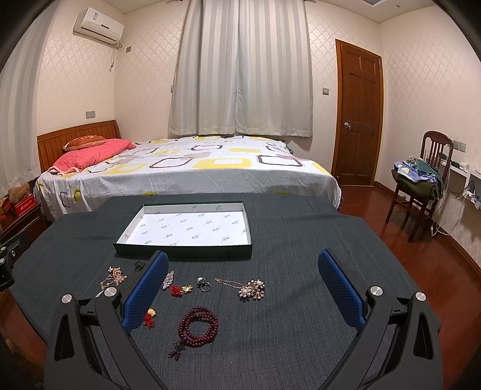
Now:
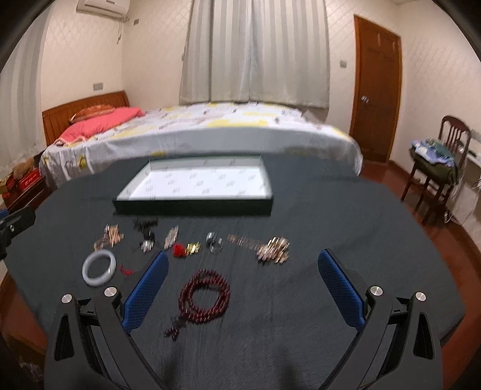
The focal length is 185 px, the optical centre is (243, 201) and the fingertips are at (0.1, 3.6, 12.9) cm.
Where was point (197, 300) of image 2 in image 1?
[192, 329]
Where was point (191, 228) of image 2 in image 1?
[184, 271]
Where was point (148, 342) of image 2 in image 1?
[156, 361]
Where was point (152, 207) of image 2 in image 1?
[149, 251]
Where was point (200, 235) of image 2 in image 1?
[192, 278]
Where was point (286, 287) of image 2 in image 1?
[263, 318]
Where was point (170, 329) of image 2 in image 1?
[173, 352]
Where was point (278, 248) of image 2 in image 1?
[256, 288]
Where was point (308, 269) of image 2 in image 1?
[282, 303]
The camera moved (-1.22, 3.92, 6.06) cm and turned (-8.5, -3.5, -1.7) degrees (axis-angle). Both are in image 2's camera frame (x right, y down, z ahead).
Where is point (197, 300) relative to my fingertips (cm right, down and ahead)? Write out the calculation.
Match in image 1: (192, 329)
Lens distortion: too large to triangulate
Depth by eye ~ 19.3 cm
Right of the camera ~ -5.5 cm
Down from the camera ~ 11.8 cm
Offset = (right, down, depth) - fingertips = (-5.5, 11.8, 19.3) - (0.1, 3.6, 12.9) = (-5.6, 8.2, 6.4) cm
Between the fingers? no
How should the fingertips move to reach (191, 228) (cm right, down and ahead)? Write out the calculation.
Match in image 1: (184, 271)
Lens distortion: too large to triangulate
Depth by eye ~ 30.0 cm
Right of the camera ~ -8.7 cm
Down from the camera ~ 4.6 cm
Offset = (right, down, depth) - fingertips = (-8.7, 4.6, 30.0) - (0.1, 3.6, 12.9) = (-8.8, 1.0, 17.1) cm
Between the fingers? no
